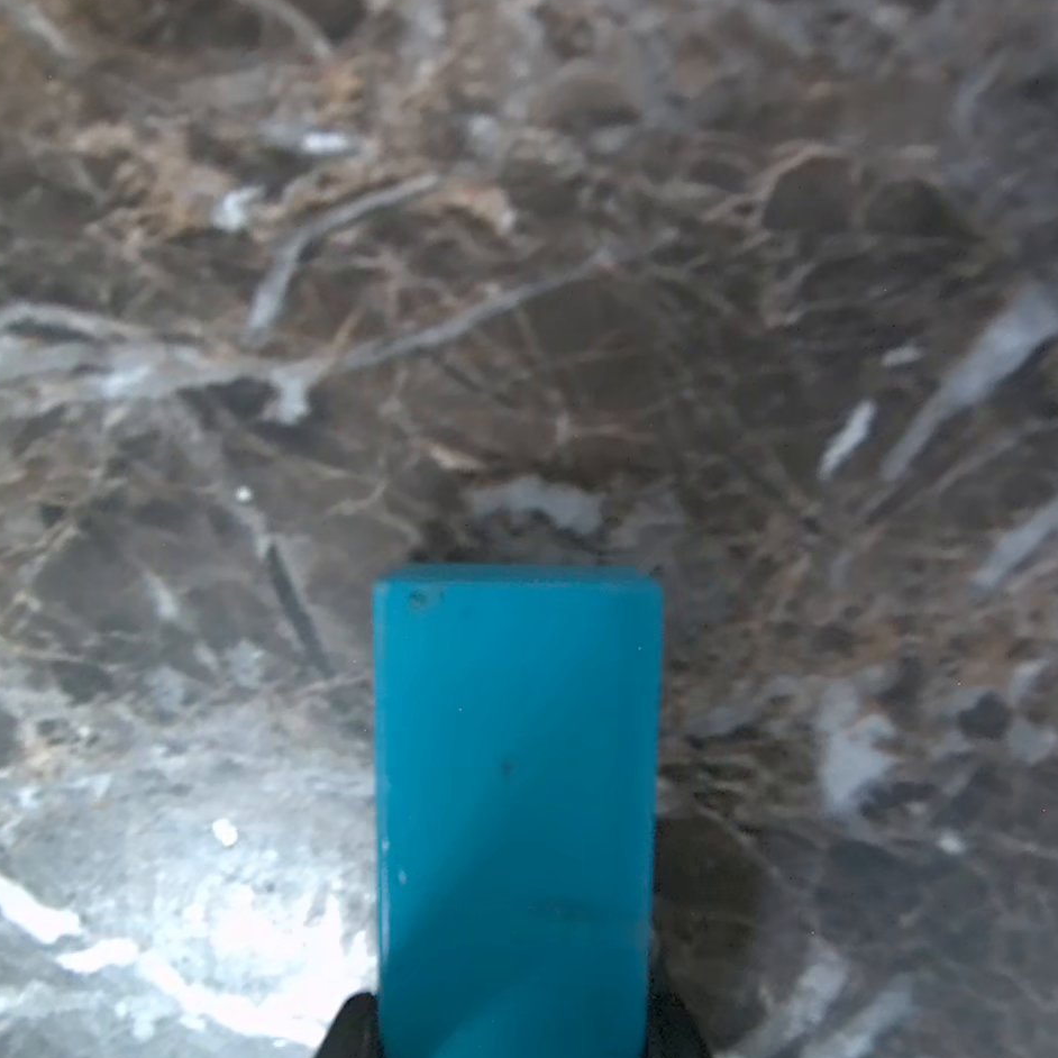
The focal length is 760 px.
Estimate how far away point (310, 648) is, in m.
0.10
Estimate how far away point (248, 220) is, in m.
0.09
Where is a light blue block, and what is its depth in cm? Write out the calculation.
Position in the image: (513, 655)
Edge pixels: (380, 908), (650, 908)
Apparent size = 650 - 380 = 270 px
True size ≈ 2.8 cm
Depth = focal length × true size / apparent size = 760 × 2.8 / 270 = 7.9 cm
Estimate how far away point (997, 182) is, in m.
0.08
